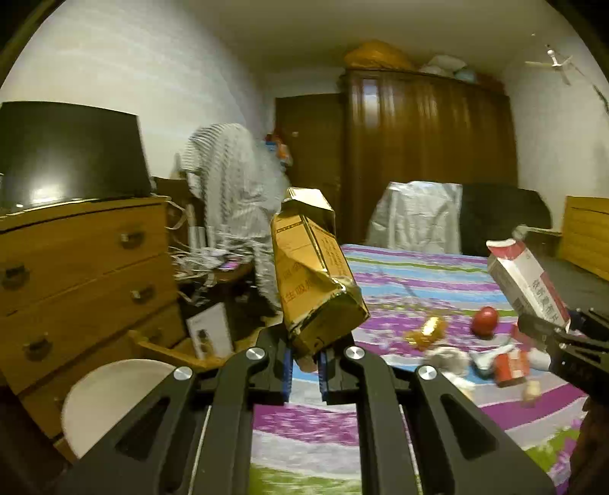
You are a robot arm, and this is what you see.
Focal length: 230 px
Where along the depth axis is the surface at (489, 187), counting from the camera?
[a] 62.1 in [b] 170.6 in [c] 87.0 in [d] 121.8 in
[a]
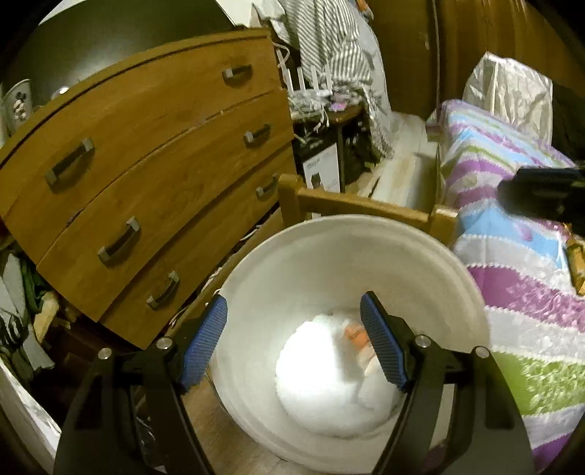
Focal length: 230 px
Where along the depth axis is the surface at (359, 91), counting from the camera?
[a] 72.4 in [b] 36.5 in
[b]
